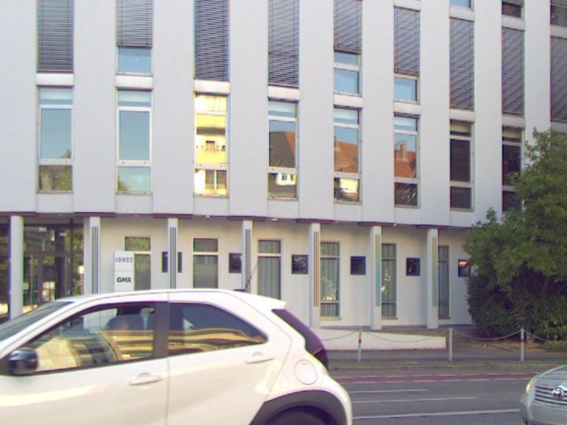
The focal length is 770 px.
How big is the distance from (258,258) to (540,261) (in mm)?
9347

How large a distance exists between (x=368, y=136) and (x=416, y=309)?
6717 mm

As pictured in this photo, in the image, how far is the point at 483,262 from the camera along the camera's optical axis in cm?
2464

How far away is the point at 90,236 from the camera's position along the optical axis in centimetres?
2408

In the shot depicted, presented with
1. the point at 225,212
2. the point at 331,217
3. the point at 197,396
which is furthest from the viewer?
the point at 331,217

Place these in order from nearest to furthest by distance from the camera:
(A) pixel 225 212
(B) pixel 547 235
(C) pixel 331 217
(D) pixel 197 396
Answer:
(D) pixel 197 396, (B) pixel 547 235, (A) pixel 225 212, (C) pixel 331 217

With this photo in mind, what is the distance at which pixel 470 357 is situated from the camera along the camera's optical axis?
20.9m

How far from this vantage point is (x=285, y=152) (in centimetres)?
3168

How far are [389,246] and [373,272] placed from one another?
247 cm

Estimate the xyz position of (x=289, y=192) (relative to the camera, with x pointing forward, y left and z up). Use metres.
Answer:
(25.95, -0.21, 0.61)

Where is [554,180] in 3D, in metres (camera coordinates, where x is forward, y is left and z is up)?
(22.54, -7.83, 0.87)

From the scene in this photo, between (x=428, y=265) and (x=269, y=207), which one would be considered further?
(x=428, y=265)

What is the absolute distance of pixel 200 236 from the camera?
26.3 meters

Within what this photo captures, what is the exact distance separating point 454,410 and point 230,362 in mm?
5904

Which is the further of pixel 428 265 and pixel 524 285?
pixel 428 265

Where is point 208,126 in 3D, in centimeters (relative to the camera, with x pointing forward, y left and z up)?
(2951, 279, 308)

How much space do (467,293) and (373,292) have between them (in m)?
3.25

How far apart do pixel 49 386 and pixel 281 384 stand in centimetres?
154

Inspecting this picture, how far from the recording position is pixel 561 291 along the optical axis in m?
25.5

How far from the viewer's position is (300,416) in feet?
17.5

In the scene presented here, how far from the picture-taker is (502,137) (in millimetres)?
30007

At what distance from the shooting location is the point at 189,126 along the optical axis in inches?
982

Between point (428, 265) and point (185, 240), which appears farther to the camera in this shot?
point (428, 265)
